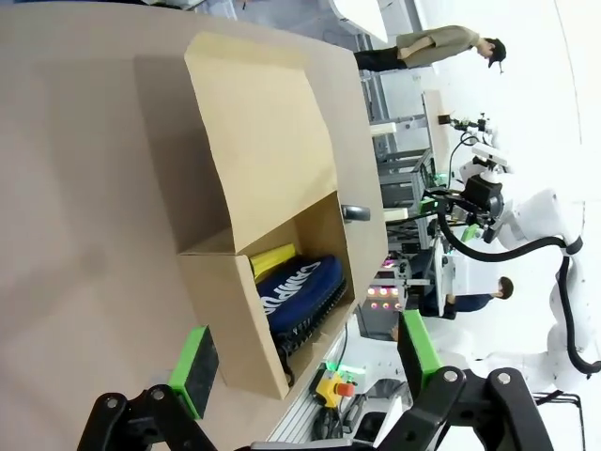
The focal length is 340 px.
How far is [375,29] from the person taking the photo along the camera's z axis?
1072mm

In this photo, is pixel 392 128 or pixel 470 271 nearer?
pixel 392 128

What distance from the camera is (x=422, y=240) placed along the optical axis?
238.6cm

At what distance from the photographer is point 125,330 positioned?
275 mm

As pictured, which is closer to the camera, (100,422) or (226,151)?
(100,422)

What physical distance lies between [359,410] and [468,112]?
3.504 m

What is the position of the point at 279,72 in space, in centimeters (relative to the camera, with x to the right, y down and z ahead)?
(-2.6, -18.9, 37.8)

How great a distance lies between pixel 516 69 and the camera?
2920 millimetres

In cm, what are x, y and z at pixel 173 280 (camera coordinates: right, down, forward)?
(-13.1, 5.1, 33.1)

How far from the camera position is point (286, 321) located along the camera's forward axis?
35.5 centimetres

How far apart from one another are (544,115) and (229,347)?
160.48 inches

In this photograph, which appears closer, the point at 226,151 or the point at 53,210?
the point at 53,210

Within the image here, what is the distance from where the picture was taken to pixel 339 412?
0.940 metres

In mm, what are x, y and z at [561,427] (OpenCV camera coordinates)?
(2107, 1598, 1819)

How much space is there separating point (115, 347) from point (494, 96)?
4.058 meters

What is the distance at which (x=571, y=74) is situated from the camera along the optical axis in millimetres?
2604

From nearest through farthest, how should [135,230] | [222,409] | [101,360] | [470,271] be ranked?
[101,360] → [135,230] → [222,409] → [470,271]

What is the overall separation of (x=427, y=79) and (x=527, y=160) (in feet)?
4.860

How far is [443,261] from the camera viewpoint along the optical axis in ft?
8.381

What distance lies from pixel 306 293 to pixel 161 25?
35.8 cm

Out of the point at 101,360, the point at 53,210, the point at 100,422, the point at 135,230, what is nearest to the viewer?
the point at 100,422

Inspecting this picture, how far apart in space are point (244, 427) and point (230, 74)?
1.409 ft

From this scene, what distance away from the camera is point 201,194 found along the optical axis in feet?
1.216
